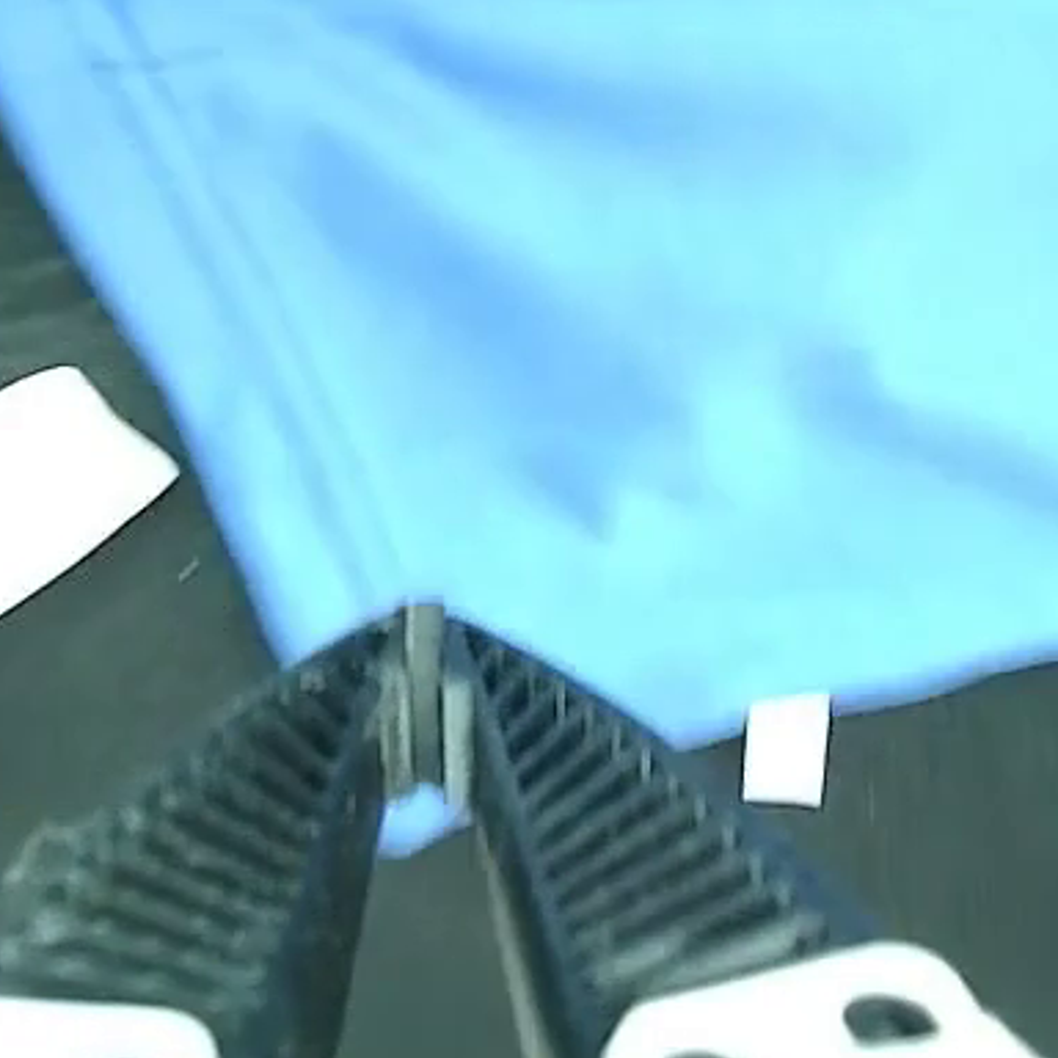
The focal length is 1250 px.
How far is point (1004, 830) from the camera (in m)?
0.212
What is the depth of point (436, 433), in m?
0.202
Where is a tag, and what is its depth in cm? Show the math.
Position in the image: (789, 753)
Endpoints: (744, 745), (829, 753)
Size in pixels = √((829 - 744)² + (753 - 745)²) = 85 px
Physical size ≈ 1.4 cm
Distance from the camera = focal length × physical size / size in pixels = 1250 × 1.4 / 85 = 20.6 cm
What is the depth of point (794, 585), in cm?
20.8
